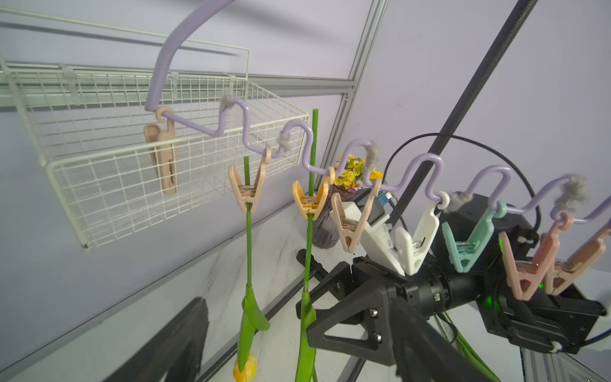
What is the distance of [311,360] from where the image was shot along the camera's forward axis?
21.2cm

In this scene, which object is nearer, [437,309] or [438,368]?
[438,368]

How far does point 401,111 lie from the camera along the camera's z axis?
2.095ft

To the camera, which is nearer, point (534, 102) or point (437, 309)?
point (437, 309)

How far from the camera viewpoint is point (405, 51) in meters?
0.588

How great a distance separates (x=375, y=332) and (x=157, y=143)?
0.238m

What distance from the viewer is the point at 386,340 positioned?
0.192 m

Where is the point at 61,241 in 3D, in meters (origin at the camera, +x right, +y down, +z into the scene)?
(-0.345, 0.072, 0.308)

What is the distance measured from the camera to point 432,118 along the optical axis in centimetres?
59.4

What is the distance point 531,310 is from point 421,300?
4.13 inches

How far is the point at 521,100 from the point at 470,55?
148mm

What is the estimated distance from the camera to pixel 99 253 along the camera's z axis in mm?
359

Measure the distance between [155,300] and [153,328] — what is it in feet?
0.167

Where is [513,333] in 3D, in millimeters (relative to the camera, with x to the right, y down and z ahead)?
(202, 129, 202)

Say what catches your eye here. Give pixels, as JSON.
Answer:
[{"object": "lilac clothes hanger", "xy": [161, 62]}]

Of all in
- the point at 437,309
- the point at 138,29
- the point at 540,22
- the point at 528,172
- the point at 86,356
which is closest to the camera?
the point at 437,309

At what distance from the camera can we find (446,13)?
1.692 ft

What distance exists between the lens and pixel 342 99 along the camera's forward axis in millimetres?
714
